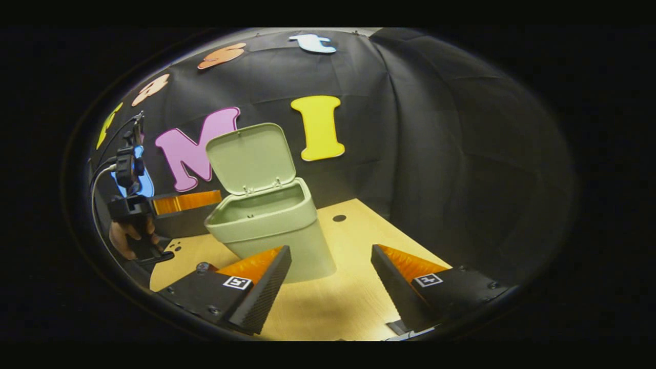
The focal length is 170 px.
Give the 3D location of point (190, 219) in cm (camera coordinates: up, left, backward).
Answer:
(-15.8, 62.5, -53.1)

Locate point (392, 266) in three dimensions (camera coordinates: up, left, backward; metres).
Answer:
(-0.063, -0.046, -0.097)

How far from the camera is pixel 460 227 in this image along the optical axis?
541 millimetres

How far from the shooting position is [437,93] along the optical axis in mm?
430

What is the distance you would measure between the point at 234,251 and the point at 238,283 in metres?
0.25

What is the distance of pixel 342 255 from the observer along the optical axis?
0.47m

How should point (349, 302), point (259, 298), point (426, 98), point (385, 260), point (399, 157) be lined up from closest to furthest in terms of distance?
1. point (259, 298)
2. point (385, 260)
3. point (349, 302)
4. point (426, 98)
5. point (399, 157)

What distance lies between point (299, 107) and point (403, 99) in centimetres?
42.5

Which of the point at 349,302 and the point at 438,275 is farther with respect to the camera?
the point at 349,302

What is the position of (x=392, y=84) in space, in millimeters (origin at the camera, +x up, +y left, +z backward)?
(494, -269, -508)

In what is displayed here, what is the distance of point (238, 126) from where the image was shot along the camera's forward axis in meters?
0.44

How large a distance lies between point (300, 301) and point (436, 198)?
707 millimetres

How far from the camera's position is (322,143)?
0.57 m

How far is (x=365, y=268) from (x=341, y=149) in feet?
1.56

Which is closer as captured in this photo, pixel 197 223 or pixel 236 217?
pixel 236 217

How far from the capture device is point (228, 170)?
35.2 centimetres

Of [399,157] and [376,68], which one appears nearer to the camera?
[376,68]

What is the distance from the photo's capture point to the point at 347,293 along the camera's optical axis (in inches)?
13.31

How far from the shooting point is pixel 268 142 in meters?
0.35

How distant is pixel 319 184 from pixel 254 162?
330 mm

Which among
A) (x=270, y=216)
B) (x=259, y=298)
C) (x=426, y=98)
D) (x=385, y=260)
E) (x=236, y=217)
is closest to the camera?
(x=259, y=298)

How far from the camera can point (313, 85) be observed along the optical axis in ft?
1.48

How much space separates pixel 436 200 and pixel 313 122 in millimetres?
650
